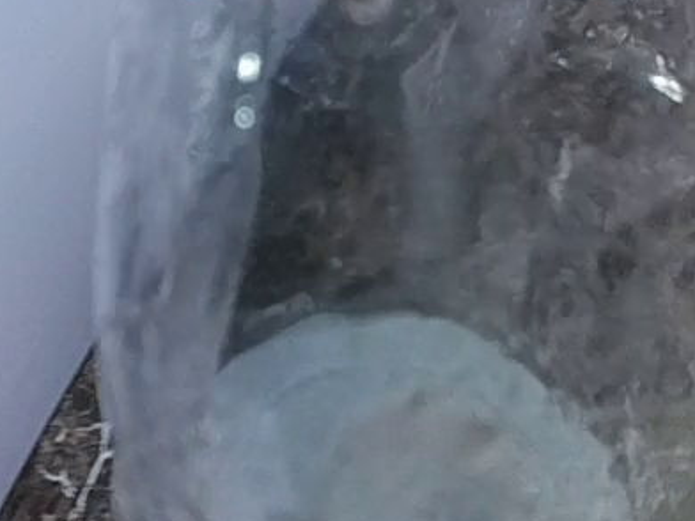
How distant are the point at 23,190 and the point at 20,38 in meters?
0.141

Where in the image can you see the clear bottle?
(438,236)

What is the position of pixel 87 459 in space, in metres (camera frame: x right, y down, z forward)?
(-0.225, 0.175, 0.479)

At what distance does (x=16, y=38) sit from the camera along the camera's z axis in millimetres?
476

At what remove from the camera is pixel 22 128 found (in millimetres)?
499

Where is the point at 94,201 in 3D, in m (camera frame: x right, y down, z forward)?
(-0.252, -0.056, 0.570)

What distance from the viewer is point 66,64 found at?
0.521m

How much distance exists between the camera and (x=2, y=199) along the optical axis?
497 mm

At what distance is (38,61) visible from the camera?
49.7cm

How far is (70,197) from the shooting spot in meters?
0.547

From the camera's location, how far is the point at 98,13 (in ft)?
1.748

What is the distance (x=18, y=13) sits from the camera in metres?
0.471
